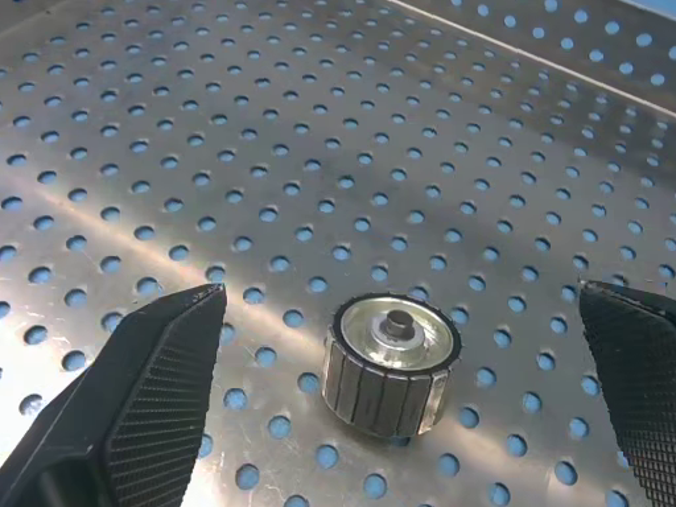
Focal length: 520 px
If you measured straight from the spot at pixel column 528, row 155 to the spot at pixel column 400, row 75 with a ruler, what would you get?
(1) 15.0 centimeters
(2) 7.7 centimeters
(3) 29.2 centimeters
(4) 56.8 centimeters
(2)
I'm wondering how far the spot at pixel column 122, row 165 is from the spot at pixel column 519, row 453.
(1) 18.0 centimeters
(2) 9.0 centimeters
(1)
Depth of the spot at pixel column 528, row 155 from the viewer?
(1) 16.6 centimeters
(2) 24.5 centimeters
(2)
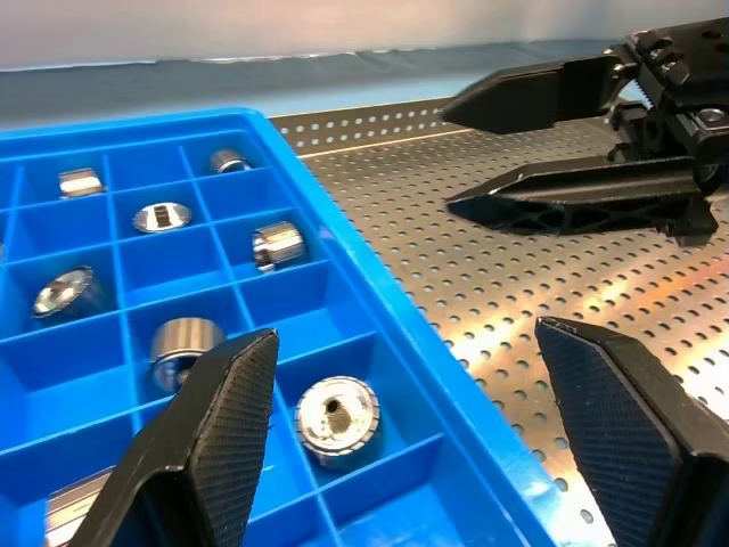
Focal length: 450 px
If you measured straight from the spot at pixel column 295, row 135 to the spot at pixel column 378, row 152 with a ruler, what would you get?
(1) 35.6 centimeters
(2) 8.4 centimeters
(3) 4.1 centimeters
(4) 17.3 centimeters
(2)
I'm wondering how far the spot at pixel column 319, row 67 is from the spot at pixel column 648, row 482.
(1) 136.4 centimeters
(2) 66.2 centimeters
(2)
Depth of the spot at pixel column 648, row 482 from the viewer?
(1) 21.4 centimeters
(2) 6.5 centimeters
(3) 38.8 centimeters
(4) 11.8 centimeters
(2)
